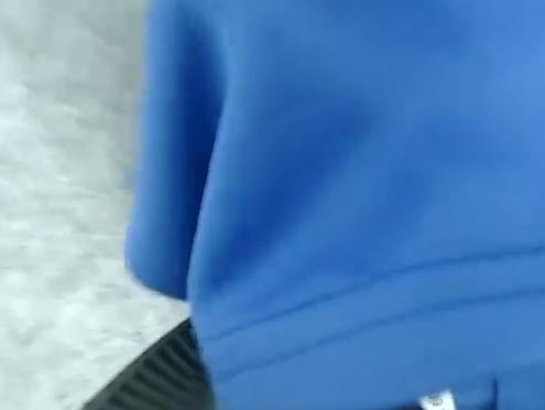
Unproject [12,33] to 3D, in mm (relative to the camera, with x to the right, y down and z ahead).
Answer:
(-64, -42, 126)

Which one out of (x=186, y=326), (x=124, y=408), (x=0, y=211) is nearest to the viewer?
(x=124, y=408)

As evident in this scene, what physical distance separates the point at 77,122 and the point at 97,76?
13 mm

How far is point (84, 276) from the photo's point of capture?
0.14 meters

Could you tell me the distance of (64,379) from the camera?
155 mm

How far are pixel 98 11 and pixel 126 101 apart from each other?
0.071 ft

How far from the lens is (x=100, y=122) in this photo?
131 millimetres

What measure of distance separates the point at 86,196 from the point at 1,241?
0.03 meters

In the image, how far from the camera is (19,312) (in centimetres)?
15.0

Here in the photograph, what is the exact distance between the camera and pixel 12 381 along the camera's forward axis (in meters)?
0.16

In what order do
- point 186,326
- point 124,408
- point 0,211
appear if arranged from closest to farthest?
1. point 124,408
2. point 186,326
3. point 0,211

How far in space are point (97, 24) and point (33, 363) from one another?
10.3 cm

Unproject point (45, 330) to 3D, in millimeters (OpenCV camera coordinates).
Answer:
(-69, 38, 151)

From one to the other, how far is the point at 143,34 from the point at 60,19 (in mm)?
21

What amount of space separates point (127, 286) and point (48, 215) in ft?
0.10

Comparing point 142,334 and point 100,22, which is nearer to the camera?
point 100,22

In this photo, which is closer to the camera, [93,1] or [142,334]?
[93,1]

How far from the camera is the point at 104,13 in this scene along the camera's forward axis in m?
0.12

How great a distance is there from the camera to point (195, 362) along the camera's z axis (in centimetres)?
10.5

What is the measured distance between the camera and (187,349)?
0.11 meters

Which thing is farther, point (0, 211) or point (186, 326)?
point (0, 211)

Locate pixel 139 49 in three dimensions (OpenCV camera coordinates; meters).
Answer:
(-0.033, -0.038, 0.124)

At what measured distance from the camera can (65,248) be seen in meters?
0.14
